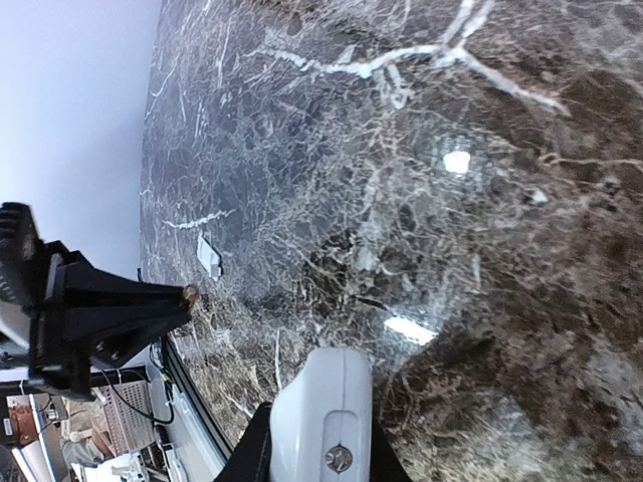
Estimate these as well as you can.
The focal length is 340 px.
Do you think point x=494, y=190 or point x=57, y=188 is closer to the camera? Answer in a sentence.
The nearer one is point x=494, y=190.
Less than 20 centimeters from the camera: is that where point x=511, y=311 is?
Yes
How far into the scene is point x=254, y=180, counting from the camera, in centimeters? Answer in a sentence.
It's about 22.5 centimeters away.
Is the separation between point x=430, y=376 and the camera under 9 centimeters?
No
